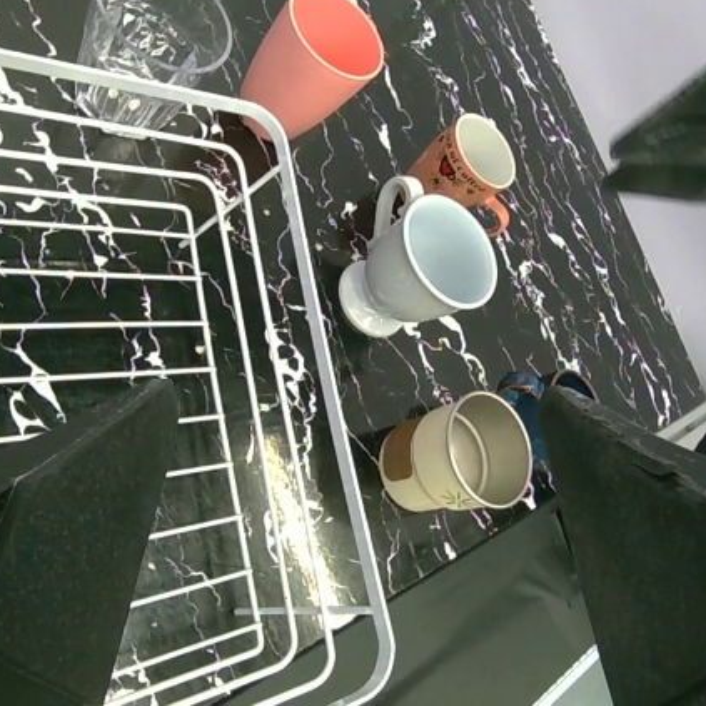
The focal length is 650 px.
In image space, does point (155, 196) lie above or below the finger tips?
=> In the photo, point (155, 196) is above the finger tips.
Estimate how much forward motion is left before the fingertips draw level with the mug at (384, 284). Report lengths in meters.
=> 0.229 m more.
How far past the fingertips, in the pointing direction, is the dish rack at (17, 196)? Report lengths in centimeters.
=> 21.9 cm.
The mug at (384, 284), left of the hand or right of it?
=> Right.
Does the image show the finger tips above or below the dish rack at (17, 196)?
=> In the image, the finger tips are below the dish rack at (17, 196).
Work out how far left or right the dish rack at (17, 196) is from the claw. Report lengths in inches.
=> For the dish rack at (17, 196): 8.2 in to the left.
